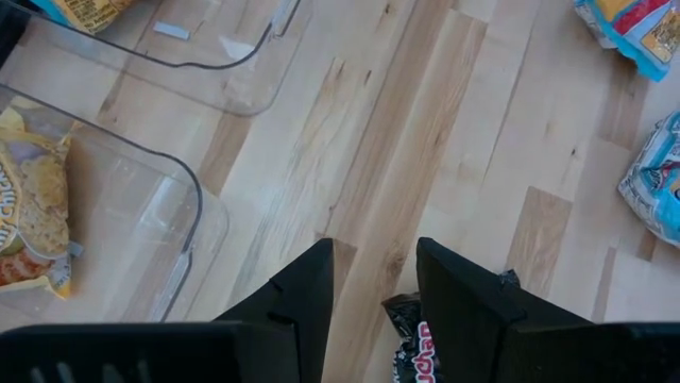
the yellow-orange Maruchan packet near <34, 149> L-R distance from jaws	Left: 246 mm.
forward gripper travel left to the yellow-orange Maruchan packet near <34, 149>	158 mm.
